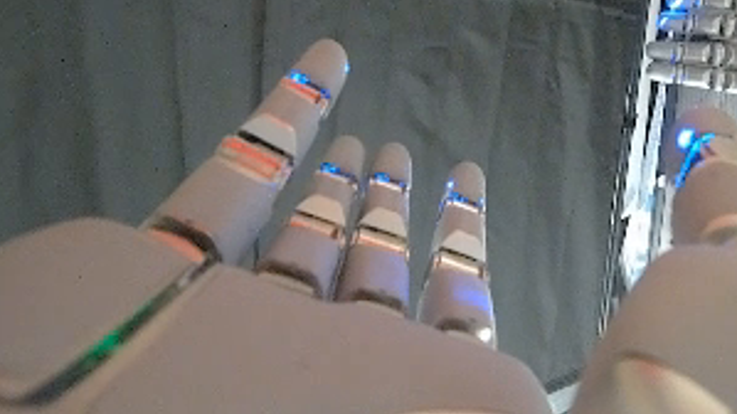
| depth reading for point (619, 176) | 44.8 in. |
| range point (619, 176) to point (353, 6) | 28.7 in. |
| point (62, 176) camera distance | 26.2 in. |
| point-to-point distance point (558, 72)–point (62, 176) | 29.7 in. |
